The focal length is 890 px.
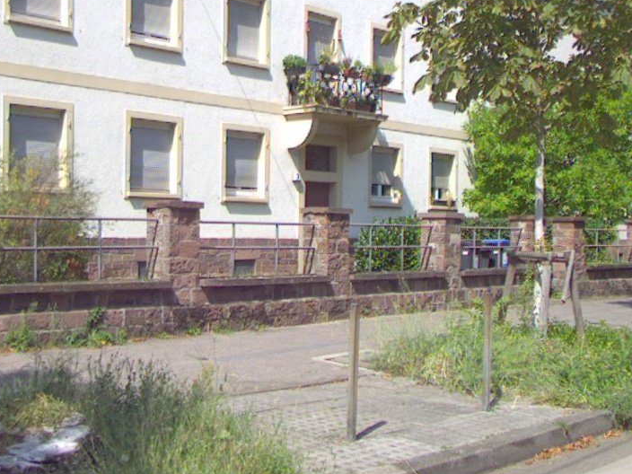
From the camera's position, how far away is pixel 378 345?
899 cm

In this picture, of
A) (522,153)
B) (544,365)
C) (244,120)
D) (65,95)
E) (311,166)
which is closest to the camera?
(544,365)

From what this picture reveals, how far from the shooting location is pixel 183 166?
732 inches

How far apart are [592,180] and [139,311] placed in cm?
2164

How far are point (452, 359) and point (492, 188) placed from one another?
17.1 meters

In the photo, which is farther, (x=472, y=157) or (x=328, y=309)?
(x=472, y=157)

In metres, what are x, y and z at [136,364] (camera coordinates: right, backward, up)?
(-1.64, -8.02, -1.13)

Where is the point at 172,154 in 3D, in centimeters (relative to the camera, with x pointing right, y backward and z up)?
(-303, -1855, 166)

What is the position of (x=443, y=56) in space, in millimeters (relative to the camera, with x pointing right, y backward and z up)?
(1158, -8583, 1627)

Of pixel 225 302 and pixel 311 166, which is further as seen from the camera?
pixel 311 166

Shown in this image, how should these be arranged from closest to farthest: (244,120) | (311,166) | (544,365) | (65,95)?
(544,365) → (65,95) → (244,120) → (311,166)

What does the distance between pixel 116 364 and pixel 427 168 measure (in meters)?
18.4

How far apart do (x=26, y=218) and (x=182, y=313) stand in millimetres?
2220

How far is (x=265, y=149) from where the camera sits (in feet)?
67.4

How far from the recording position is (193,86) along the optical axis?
18.8 m

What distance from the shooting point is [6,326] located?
888 centimetres

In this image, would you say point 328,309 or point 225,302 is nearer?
point 225,302

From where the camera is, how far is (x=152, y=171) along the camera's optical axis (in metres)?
18.2

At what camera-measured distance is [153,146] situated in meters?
18.2

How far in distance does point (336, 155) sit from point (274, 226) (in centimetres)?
289

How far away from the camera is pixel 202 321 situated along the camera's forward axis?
10894mm

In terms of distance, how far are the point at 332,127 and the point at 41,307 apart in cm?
1390

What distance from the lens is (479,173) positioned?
25.8 m
